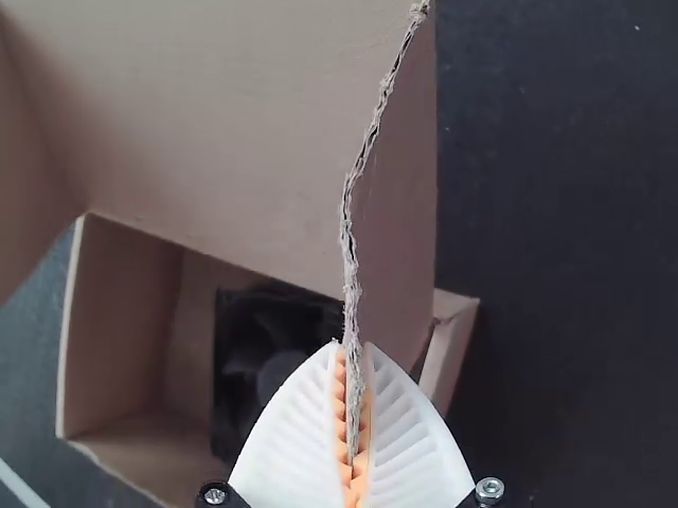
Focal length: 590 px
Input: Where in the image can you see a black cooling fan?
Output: (265, 365)
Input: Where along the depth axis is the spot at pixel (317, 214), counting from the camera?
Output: The image puts the spot at pixel (317, 214) at a depth of 7.7 inches.
